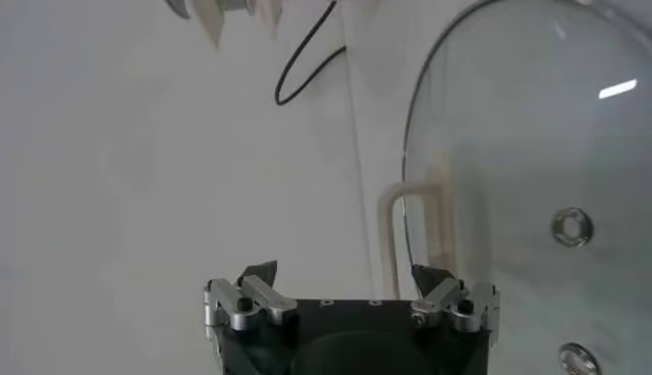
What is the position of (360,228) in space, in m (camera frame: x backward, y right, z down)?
(-0.589, 0.057, 0.070)

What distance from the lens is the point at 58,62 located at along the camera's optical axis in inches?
21.35

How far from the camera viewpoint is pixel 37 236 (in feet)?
1.660

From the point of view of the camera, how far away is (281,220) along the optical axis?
22.21 inches

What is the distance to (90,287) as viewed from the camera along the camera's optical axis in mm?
505

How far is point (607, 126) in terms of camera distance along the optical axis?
5.92 inches

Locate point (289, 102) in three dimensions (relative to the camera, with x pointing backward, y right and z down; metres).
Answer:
(-0.593, -0.067, -0.153)

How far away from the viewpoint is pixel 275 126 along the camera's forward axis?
584 mm

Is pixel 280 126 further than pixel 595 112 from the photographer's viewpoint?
Yes

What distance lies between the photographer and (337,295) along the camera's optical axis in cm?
57.1

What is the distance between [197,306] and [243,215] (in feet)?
0.518

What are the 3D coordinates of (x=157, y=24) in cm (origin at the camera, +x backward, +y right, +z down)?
(-57.0, -29.3, -28.1)

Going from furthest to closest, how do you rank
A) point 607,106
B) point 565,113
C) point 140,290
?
point 140,290 > point 565,113 > point 607,106

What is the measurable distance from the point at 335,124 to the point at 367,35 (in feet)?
0.538

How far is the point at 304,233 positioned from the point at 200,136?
0.240 m

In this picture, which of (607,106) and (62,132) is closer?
(607,106)

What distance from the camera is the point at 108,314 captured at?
0.503 meters

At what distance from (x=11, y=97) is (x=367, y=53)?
0.566m

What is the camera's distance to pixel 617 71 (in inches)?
5.60

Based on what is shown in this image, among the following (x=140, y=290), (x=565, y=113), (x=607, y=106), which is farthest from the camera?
(x=140, y=290)

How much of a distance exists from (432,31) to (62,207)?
57.8 centimetres

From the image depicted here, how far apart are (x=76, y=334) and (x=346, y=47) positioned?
0.637 metres

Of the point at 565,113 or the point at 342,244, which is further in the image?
the point at 342,244
